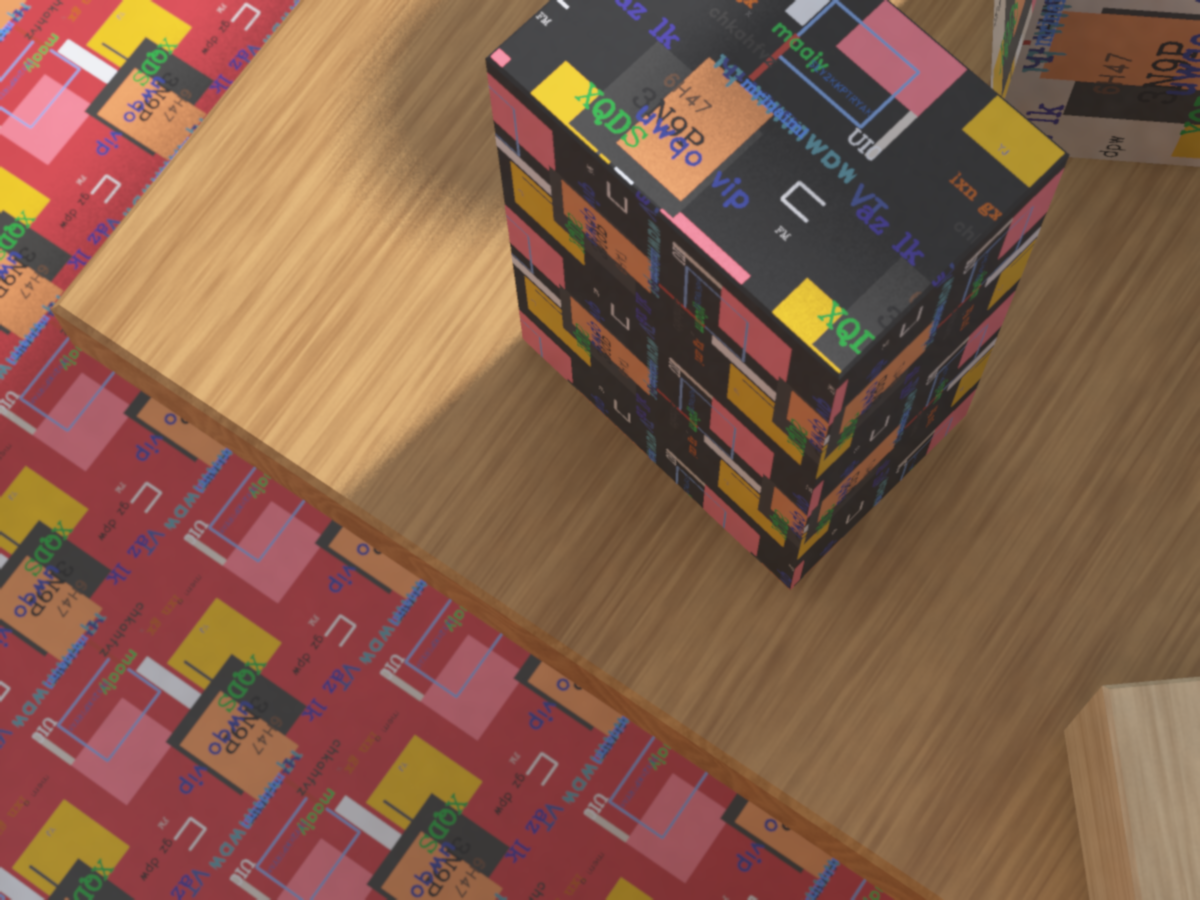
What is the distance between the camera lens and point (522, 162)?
502 millimetres

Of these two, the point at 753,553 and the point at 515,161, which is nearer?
the point at 515,161

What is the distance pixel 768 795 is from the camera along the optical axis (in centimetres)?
58.6

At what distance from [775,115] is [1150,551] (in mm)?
191

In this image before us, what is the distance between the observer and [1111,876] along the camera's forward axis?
0.544 m

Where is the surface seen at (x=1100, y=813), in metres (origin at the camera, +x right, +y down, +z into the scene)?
(0.114, 0.083, 0.550)

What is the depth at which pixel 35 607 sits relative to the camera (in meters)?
1.500

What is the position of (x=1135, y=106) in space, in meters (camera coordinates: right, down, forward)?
(0.133, -0.085, 0.600)

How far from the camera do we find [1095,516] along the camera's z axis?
0.601 metres

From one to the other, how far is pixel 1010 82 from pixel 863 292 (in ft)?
0.531

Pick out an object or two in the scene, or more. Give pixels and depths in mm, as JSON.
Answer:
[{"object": "box", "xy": [764, 242], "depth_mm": 456}]

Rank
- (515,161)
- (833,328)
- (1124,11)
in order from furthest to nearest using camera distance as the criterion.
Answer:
(1124,11) → (515,161) → (833,328)

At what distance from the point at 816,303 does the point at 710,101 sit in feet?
0.151

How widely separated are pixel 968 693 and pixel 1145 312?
11.1 cm

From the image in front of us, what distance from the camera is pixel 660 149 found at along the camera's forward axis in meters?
0.462

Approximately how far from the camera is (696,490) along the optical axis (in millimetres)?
594

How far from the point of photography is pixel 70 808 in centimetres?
146.1

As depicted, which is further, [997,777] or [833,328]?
[997,777]
